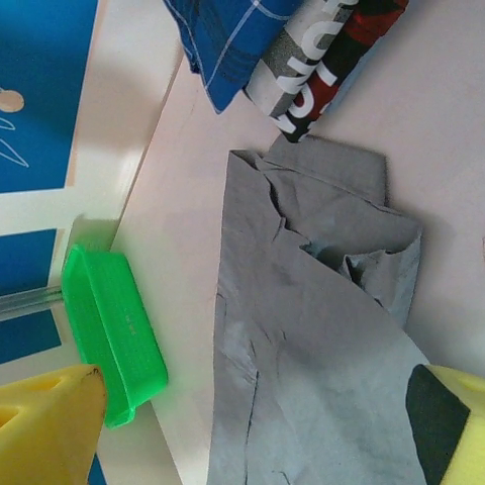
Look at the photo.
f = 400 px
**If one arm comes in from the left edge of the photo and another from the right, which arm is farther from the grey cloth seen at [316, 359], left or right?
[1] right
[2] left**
[2] left

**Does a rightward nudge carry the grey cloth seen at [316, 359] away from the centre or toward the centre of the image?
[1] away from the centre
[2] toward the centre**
[1] away from the centre

